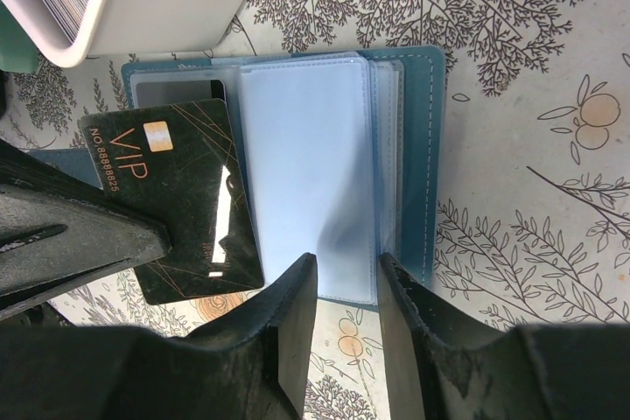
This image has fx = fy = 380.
The gripper's remaining advance to be level with the dark card at x=163, y=152 is 3 centimeters.
The lateral offset of the dark card at x=163, y=152 from the gripper fingertips is 7 centimeters left.
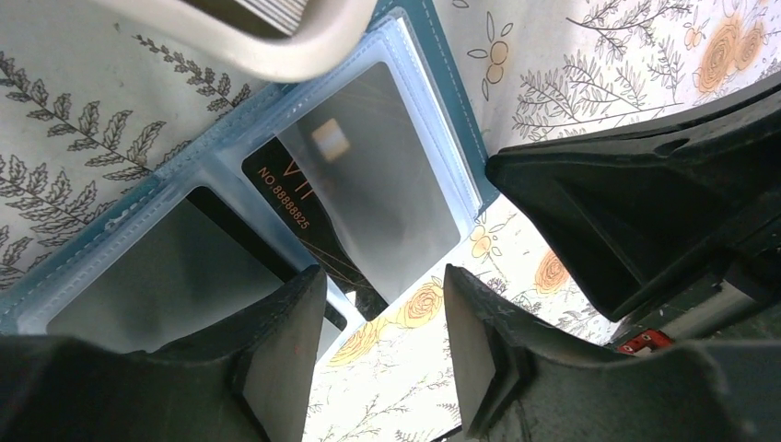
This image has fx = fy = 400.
The lateral offset of the dark VIP credit card at x=269, y=168 from the gripper fingertips is 3 centimeters left.
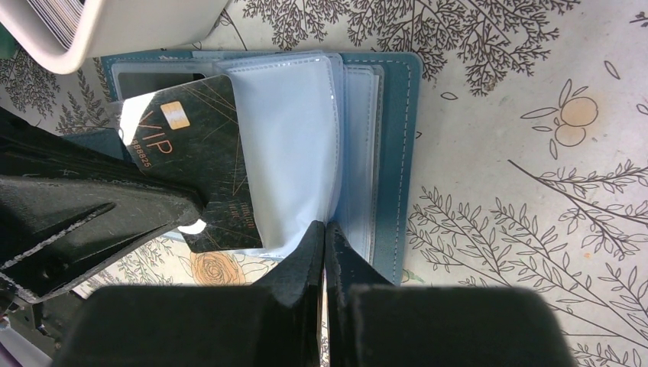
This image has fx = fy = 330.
The lateral offset of the dark card at x=179, y=121 from the gripper fingertips is 6 centimeters left.
